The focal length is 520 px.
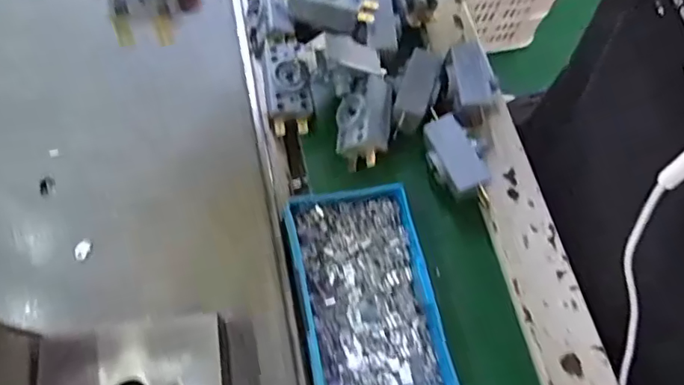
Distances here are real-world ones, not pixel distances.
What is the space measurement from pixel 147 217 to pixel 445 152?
176 millimetres

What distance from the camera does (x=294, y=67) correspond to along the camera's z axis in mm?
327

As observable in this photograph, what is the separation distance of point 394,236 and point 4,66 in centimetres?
26.4

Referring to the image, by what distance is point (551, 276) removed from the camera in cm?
31.7

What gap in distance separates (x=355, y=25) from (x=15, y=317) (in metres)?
0.26

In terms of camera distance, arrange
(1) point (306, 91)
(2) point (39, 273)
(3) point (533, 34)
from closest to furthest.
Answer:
(2) point (39, 273) → (1) point (306, 91) → (3) point (533, 34)

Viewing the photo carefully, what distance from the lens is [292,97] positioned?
326 millimetres

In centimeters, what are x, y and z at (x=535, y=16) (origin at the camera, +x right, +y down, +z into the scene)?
(40.9, -37.8, 116.1)

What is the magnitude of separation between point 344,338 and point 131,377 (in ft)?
0.37

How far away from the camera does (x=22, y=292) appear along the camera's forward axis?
255mm

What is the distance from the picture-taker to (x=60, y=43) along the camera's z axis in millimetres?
324

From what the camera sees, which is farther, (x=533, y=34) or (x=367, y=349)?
(x=533, y=34)

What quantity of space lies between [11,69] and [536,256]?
0.34m

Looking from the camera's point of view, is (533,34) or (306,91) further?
(533,34)

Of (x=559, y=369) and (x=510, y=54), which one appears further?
(x=510, y=54)

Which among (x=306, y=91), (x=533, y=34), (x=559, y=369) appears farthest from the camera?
(x=533, y=34)

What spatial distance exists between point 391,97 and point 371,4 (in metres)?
0.07

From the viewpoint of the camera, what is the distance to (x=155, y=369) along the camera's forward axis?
0.23 meters

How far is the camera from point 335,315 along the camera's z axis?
0.952 ft

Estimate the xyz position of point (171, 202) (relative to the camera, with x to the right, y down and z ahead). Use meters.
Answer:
(-0.094, 0.005, 0.281)

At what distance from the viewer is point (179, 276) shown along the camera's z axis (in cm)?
26.8

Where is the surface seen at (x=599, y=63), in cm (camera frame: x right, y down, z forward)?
(15.0, -7.6, 32.3)

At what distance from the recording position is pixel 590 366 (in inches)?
11.78
